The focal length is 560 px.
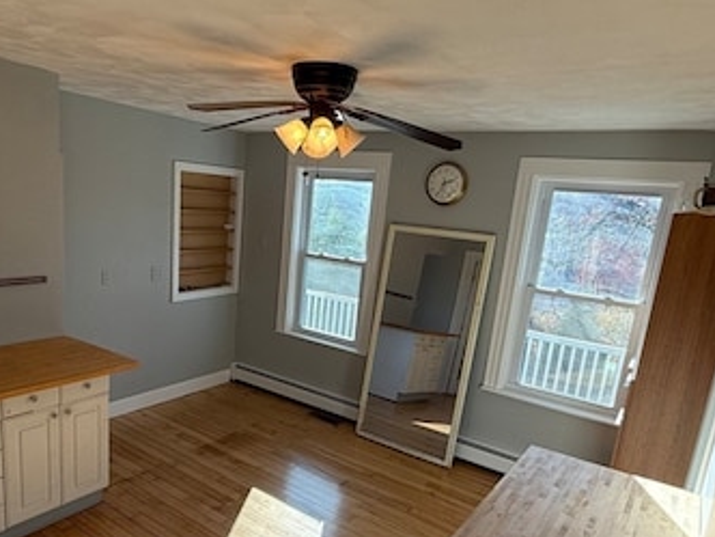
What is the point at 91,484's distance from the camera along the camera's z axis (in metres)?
2.85

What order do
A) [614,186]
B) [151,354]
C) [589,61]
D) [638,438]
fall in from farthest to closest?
1. [151,354]
2. [614,186]
3. [638,438]
4. [589,61]

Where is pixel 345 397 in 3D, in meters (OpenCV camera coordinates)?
(-0.12, 1.11, 4.62)

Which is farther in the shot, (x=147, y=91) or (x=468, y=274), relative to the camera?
(x=468, y=274)

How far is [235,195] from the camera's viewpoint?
197 inches

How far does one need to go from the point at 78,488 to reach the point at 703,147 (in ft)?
12.8

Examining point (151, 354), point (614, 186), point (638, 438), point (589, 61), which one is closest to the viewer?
point (589, 61)

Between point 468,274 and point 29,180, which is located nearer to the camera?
point 29,180

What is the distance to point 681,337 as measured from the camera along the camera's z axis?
110 inches

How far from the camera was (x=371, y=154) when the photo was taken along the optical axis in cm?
438

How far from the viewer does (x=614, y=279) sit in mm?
3620

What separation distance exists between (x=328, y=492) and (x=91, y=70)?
2.76 metres

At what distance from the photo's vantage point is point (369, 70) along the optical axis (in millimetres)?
2376

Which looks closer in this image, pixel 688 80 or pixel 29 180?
pixel 688 80

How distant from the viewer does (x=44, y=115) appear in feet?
9.82

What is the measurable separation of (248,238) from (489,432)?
2647mm

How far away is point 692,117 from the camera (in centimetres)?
299

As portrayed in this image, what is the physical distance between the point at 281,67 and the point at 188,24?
580mm

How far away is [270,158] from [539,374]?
2.77m

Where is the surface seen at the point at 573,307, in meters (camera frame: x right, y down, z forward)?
(1.37, 0.28, 3.73)

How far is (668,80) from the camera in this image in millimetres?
2290

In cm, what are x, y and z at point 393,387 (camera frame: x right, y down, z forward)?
(26, 95, 432)

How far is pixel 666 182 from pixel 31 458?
3.74 metres
